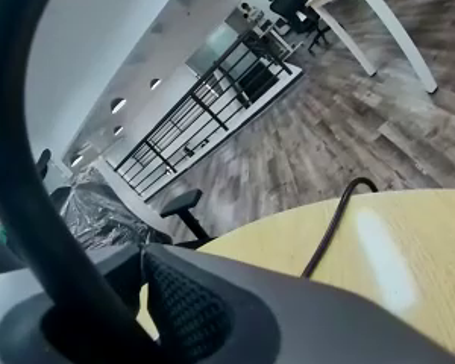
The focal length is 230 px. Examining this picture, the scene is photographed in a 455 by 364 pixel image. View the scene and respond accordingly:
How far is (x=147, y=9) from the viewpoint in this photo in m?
2.66

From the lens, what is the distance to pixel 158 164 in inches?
177.70

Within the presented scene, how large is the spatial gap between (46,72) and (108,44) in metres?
1.55

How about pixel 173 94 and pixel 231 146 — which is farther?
pixel 173 94

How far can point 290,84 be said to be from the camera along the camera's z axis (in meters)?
3.29

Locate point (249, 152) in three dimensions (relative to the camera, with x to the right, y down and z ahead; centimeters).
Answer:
(25.4, -32.8, 268.4)

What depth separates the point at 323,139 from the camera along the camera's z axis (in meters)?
1.76

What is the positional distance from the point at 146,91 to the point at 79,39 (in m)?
2.07

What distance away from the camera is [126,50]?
118.31 inches

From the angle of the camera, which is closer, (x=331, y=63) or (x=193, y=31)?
(x=331, y=63)

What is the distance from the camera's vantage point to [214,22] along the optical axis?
13.833 feet

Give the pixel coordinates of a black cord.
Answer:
(337, 216)

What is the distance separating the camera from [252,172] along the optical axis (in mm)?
2262

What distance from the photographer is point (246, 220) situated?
1734mm

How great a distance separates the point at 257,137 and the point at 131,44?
2416 mm

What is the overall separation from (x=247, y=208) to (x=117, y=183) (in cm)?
111.0

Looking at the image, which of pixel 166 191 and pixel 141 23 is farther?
pixel 166 191

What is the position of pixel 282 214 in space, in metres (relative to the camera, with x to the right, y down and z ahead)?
(0.065, 0.038, 0.286)
